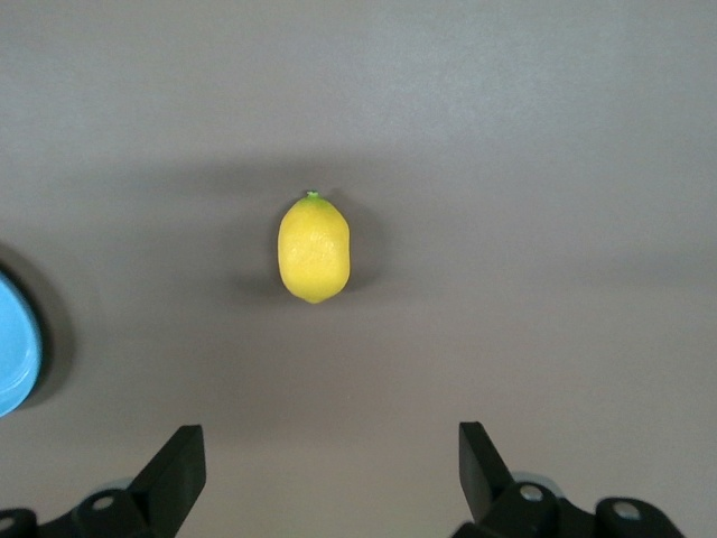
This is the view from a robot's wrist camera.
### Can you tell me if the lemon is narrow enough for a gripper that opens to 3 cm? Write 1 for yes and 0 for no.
0

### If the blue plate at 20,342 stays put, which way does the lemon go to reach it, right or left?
Left

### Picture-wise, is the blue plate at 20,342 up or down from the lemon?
Down

